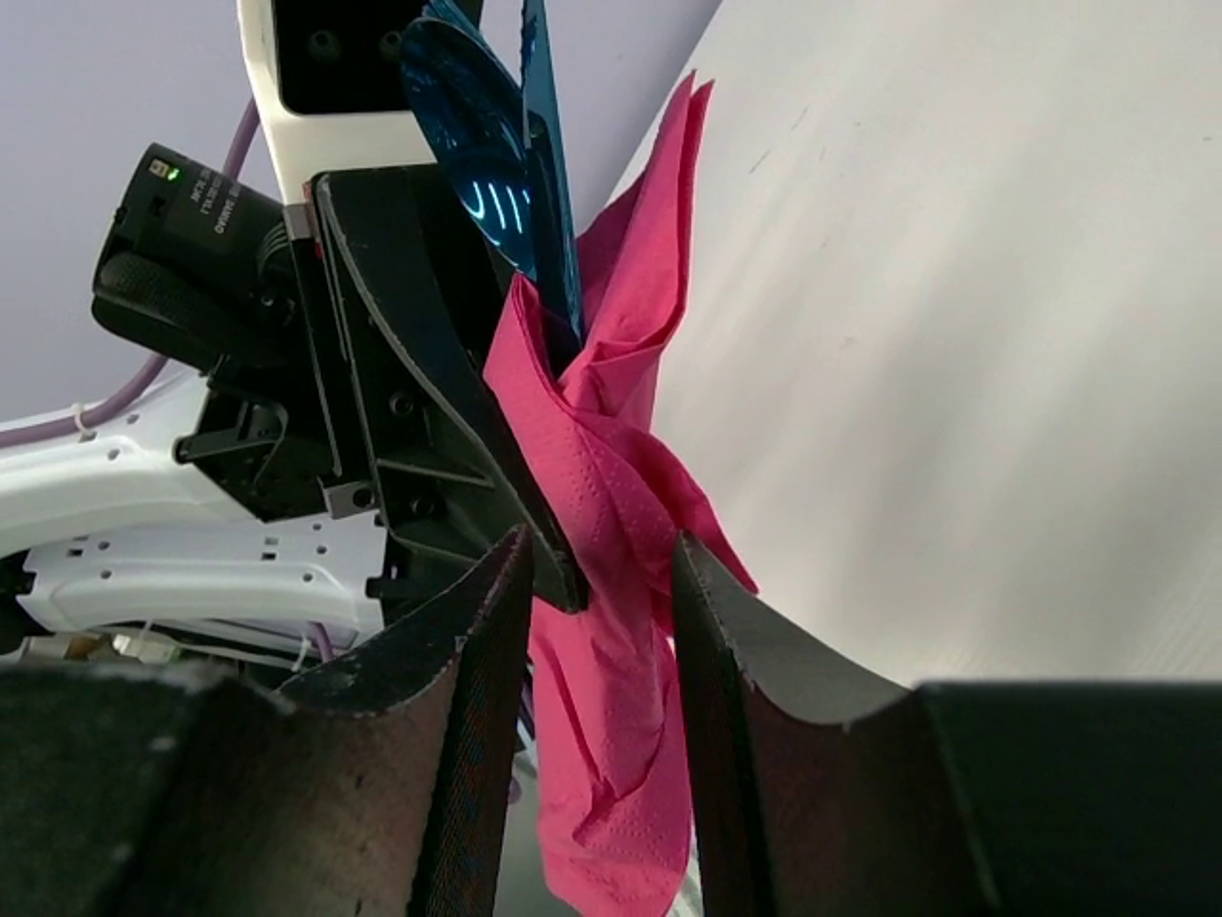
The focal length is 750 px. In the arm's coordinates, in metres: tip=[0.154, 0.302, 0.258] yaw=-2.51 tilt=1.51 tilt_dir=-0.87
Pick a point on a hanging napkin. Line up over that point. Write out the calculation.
Hanging napkin: at (611, 480)
Spot straight below the gripper: (625, 558)
Offset right in the image ~ 0.007 m
Offset up in the image ~ 0.011 m
Image right, in the arm's axes = (cos(yaw), sin(yaw)) = (cos(-2.51), sin(-2.51)) = (-0.807, -0.590)
Image up, in the arm's axes = (-sin(yaw), cos(yaw)) = (0.590, -0.807)
Move = offset right * image right + offset up * image up = 0.007 * (-0.807, -0.590) + 0.011 * (0.590, -0.807) = (0.001, -0.013) m
Goal = tip + move = (0.154, 0.302) + (0.001, -0.013) = (0.155, 0.289) m
Distance to move = sqrt(0.001**2 + (-0.013)**2) = 0.013 m
Lined up already (within 0.02 m)? 0.013 < 0.02, so yes
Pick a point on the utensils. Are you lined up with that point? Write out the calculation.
Utensils: at (487, 144)
Spot straight below the gripper: (625, 558)
Offset right in the image ~ 0.017 m (as if seen from straight overhead; perspective puts the point's pixel left of the landing spot)
Offset up in the image ~ 0.071 m
Image right, in the arm's axes = (cos(yaw), sin(yaw)) = (cos(-2.51), sin(-2.51)) = (-0.807, -0.590)
Image up, in the arm's axes = (-sin(yaw), cos(yaw)) = (0.590, -0.807)
Move = offset right * image right + offset up * image up = 0.017 * (-0.807, -0.590) + 0.071 * (0.590, -0.807) = (0.028, -0.067) m
Goal = tip + move = (0.154, 0.302) + (0.028, -0.067) = (0.182, 0.235) m
Distance to move = sqrt(0.028**2 + (-0.067)**2) = 0.073 m
Lined up (within 0.02 m)? 0.073 >= 0.02, so no
